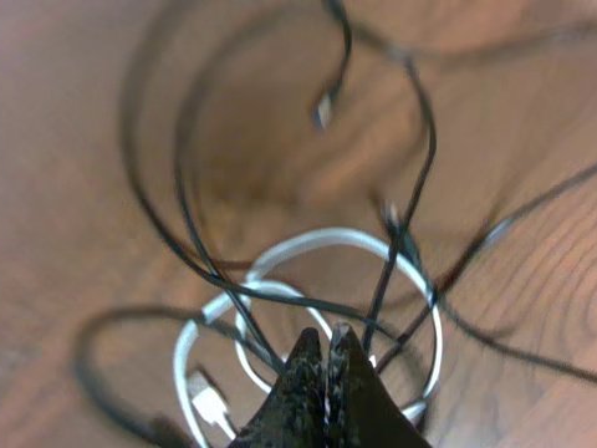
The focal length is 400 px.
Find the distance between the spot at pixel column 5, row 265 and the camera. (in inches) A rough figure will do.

The spot at pixel column 5, row 265 lies at roughly 10 in from the camera.

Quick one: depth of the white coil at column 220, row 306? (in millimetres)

Relative to the camera, the white coil at column 220, row 306 sits at a depth of 255 mm.

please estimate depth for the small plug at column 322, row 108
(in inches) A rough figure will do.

Seen from the camera, the small plug at column 322, row 108 lies at a depth of 11 in.

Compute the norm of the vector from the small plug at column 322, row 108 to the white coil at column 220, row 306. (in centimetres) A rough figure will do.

The estimated distance from the white coil at column 220, row 306 to the small plug at column 322, row 108 is 15 cm.

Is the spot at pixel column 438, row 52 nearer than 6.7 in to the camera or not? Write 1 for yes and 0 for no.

0

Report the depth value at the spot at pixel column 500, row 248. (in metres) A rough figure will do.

The distance between the lens and the spot at pixel column 500, row 248 is 0.26 m.

